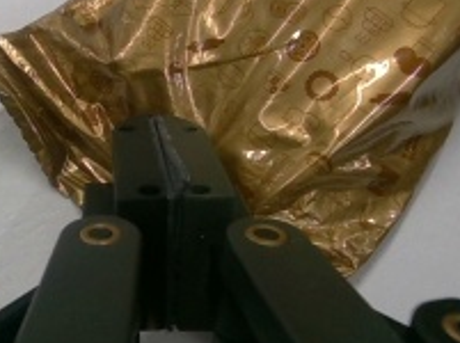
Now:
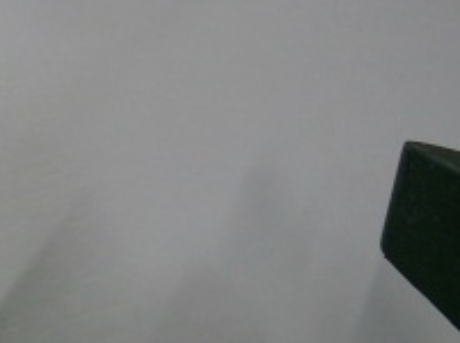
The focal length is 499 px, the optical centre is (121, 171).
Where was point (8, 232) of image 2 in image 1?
[23, 234]
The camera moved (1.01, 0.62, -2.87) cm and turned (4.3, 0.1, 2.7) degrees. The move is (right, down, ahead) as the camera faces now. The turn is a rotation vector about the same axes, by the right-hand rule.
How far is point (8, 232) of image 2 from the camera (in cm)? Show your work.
Match in image 1: (23, 234)
Lens distortion: small
Corrected for the turn = (23, 234) rotated by (-4.3, -0.1, -2.7) degrees = (25, 277)
Disparity in y = 277 - 232 = 45 px
Pixels from centre = 277 - 171 = 106 px
Depth = (focal length * move down - pixels from centre * move ahead) / disparity = (499 * 0.62 - 106 * (-2.87)) / 45 = (309.38 - (-304.22)) / 45 = 613.6 / 45 = 13.6 cm
